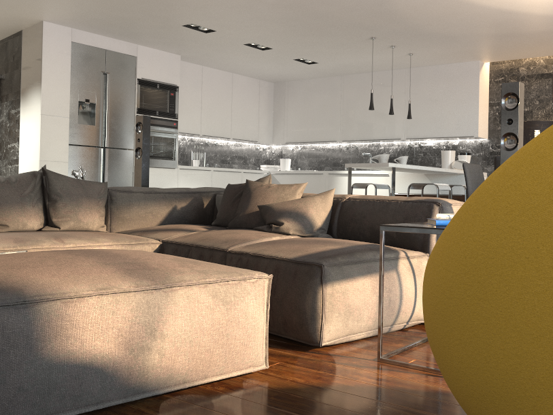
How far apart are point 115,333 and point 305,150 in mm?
8391

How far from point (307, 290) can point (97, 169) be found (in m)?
5.41

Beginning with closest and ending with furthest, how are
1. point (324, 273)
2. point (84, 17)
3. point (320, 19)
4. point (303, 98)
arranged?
point (324, 273) → point (320, 19) → point (84, 17) → point (303, 98)

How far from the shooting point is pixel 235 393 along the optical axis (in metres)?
2.10

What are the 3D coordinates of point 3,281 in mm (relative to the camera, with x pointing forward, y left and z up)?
(1876, 794, -216)

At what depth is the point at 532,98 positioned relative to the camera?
760 cm

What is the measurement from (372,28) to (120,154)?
11.4 feet

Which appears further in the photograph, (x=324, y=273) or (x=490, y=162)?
(x=490, y=162)

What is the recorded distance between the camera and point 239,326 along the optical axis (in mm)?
2167

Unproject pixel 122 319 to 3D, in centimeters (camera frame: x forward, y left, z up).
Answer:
(190, 46, -34)

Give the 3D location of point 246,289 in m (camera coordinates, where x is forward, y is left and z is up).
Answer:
(2.20, 0.11, -0.30)

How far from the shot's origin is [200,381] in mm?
2107

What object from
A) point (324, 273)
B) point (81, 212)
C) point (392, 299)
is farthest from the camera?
point (81, 212)

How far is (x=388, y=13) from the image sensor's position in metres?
5.87

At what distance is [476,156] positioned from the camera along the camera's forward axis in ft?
26.6

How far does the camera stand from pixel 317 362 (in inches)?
96.2

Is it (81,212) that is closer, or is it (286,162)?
(81,212)

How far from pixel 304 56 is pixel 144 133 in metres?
3.65

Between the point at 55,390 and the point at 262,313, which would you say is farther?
the point at 262,313

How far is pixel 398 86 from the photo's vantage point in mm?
8546

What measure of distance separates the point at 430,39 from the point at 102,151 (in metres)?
4.17

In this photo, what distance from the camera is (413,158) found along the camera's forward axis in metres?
8.75

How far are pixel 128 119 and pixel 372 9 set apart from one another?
3.51 m
